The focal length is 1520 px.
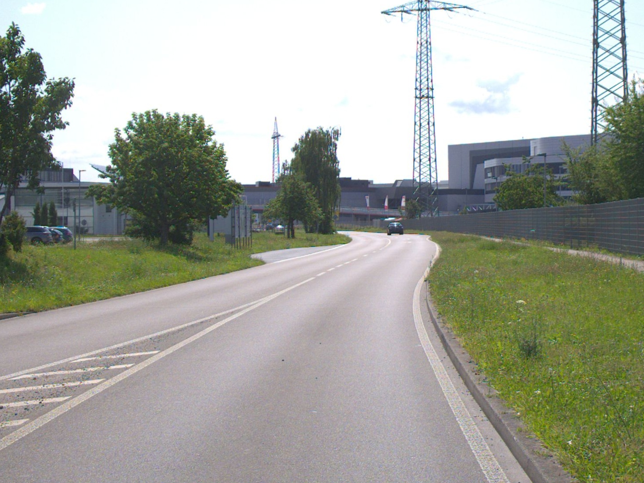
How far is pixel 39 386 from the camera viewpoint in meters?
14.6

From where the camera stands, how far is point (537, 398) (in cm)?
1121

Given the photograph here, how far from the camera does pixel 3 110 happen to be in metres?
41.8

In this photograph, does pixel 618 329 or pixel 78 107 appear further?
pixel 78 107

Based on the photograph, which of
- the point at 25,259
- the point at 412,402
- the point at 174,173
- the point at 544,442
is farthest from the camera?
the point at 174,173

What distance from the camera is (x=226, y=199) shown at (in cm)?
6639

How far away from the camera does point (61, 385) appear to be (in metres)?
14.7

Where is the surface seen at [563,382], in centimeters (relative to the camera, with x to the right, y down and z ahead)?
(197, 114, 1238)

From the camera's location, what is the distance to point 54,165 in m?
42.6

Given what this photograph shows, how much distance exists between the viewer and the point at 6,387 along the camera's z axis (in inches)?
576

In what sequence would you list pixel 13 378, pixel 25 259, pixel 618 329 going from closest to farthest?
pixel 13 378
pixel 618 329
pixel 25 259

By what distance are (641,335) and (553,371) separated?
4.71 metres

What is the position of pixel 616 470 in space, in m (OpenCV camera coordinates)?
(1.61, 1.25, 8.31)

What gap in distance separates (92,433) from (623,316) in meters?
11.4

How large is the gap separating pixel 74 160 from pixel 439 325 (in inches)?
893

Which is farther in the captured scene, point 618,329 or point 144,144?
point 144,144

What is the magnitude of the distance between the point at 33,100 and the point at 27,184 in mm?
2349

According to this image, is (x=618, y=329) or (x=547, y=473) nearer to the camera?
(x=547, y=473)

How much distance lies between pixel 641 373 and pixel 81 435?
5.08m

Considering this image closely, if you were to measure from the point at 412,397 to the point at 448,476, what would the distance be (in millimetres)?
4132

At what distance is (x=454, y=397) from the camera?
13217 millimetres

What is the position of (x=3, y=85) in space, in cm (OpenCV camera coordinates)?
(-856, -417, 4105)

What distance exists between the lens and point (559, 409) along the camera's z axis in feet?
35.6
